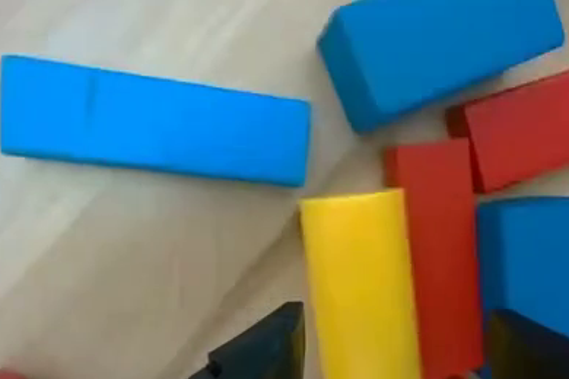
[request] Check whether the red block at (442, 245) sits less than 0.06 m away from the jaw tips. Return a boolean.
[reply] true
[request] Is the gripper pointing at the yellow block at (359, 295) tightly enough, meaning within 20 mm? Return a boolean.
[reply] true
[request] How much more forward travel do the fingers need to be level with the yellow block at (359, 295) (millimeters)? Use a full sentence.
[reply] The forward distance from the fingertips along the gripper's axis to the yellow block at (359, 295) is 19 mm.
